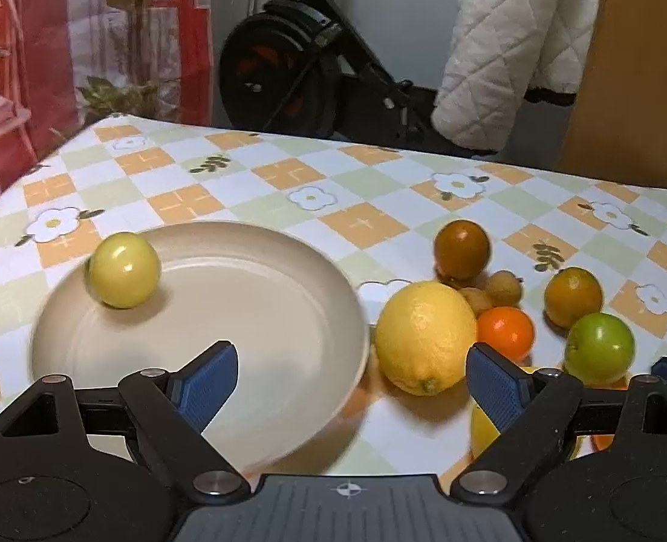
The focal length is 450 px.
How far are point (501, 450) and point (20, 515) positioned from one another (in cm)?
7.6

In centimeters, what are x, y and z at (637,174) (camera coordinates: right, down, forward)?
(48.6, -14.8, 59.3)

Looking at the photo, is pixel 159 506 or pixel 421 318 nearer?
pixel 159 506

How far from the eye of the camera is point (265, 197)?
0.40 m

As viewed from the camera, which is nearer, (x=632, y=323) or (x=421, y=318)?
(x=421, y=318)

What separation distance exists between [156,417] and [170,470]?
0.02m

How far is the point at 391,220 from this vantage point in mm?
386

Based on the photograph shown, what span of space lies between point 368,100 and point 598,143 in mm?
679

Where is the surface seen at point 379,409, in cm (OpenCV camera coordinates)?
(2.5, 7.6, 23.8)

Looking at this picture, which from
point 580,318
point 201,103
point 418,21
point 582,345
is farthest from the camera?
point 418,21

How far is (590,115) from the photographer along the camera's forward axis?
596 millimetres

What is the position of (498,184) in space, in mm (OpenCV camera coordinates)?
(178, -93, 460)

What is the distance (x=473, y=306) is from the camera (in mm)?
274

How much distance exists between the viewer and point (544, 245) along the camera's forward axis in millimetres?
373

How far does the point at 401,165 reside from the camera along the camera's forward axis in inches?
18.74

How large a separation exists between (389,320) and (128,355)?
150 mm

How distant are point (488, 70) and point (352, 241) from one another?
1.908 ft

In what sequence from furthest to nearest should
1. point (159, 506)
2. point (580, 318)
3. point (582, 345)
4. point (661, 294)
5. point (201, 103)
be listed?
point (201, 103), point (661, 294), point (580, 318), point (582, 345), point (159, 506)

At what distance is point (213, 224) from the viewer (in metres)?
0.32

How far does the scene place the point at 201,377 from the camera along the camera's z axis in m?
0.11

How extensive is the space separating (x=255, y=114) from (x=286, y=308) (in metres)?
1.21

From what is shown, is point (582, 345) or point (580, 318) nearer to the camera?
point (582, 345)

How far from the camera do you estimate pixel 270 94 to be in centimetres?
127.9
